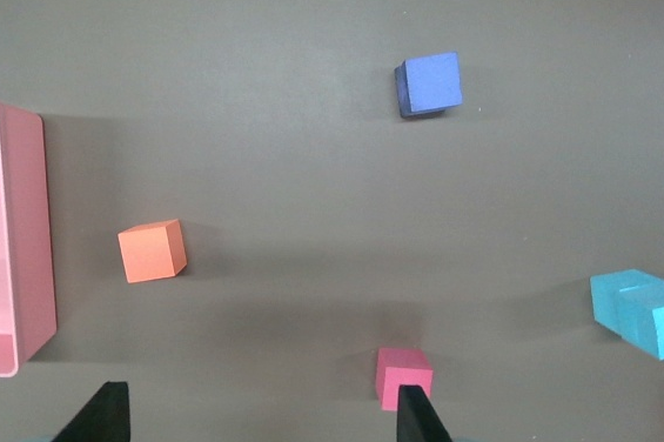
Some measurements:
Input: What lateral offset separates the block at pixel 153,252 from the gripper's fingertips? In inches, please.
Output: left 6.3 inches
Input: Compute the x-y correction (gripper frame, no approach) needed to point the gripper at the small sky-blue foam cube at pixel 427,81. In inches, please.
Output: right 6.3 inches and up 7.4 inches
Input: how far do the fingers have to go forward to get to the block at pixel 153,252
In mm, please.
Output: 382 millimeters
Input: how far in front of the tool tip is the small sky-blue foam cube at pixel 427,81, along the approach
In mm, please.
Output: 364 millimeters
